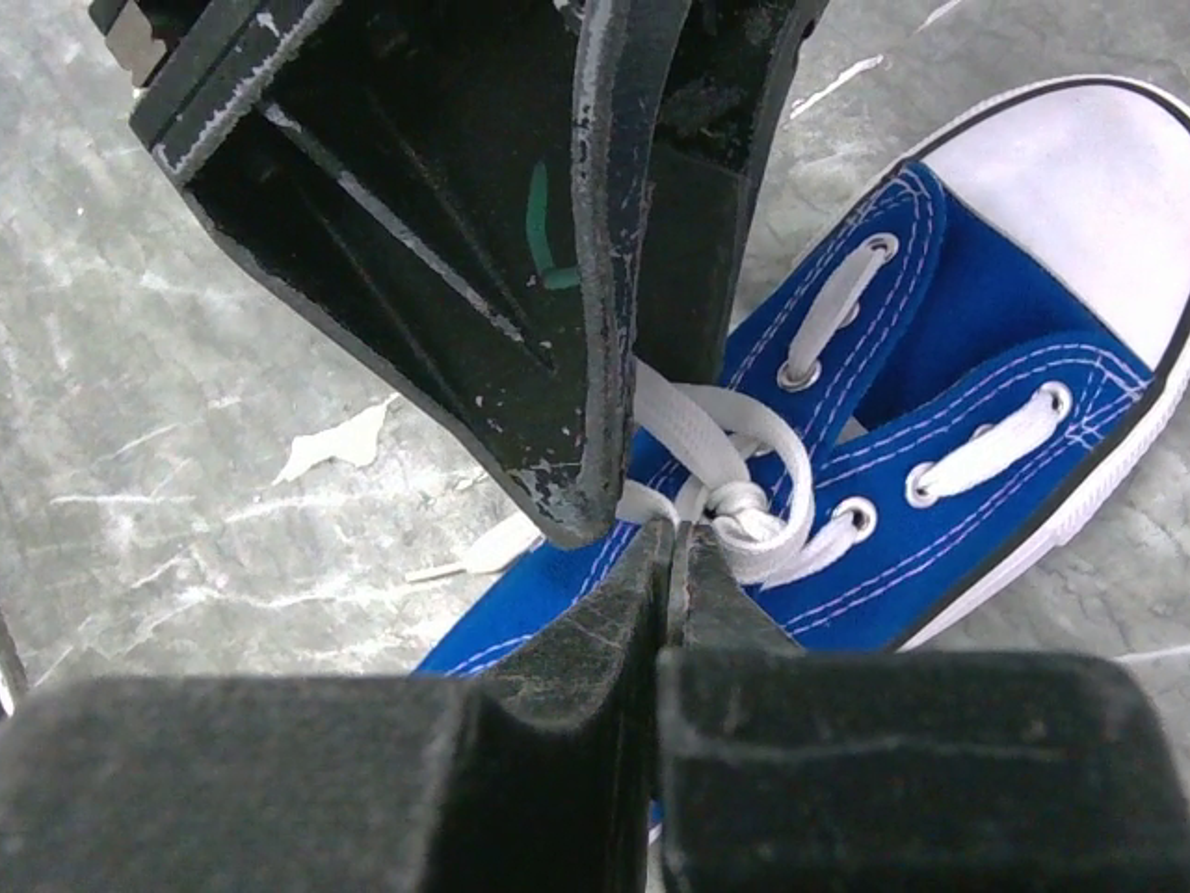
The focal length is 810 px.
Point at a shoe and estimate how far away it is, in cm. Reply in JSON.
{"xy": [962, 358], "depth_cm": 16.9}
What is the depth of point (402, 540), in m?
0.230
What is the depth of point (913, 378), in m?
0.170
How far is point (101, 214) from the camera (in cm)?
26.7
